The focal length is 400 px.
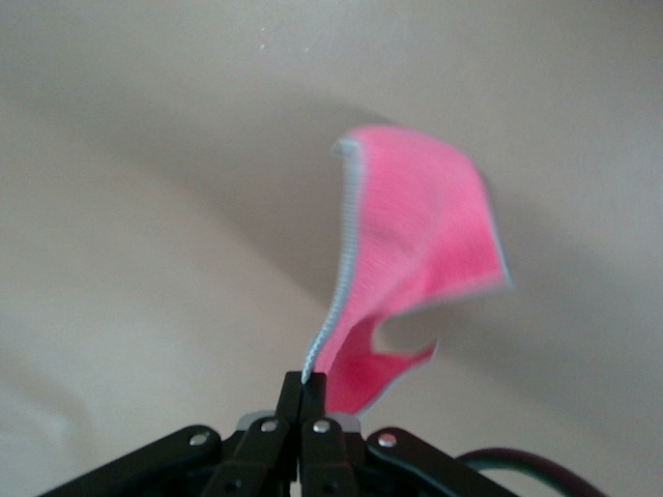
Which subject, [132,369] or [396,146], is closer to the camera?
[396,146]

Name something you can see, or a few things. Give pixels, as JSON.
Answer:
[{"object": "towel", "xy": [413, 259]}]

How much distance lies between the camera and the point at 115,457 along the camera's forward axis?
1.799 ft

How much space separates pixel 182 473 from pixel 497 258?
1.012ft

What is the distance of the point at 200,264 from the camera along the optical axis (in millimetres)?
418

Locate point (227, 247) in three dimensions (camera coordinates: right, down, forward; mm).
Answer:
(-108, -2, 405)

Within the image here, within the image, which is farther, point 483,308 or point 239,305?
point 239,305

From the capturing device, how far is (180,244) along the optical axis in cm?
41.4

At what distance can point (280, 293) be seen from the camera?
409 millimetres

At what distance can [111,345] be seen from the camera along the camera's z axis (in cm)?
48.0

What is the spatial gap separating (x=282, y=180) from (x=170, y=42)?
15.4 centimetres

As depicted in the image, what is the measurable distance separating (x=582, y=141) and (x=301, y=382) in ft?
0.967

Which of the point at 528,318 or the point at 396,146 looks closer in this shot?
the point at 396,146

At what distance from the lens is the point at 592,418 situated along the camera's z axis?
0.383 metres

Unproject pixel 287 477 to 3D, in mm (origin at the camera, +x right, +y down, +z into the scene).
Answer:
(-14, 68, 118)

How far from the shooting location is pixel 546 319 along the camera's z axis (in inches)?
14.21

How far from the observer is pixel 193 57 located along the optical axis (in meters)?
0.350

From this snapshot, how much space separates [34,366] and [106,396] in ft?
0.349
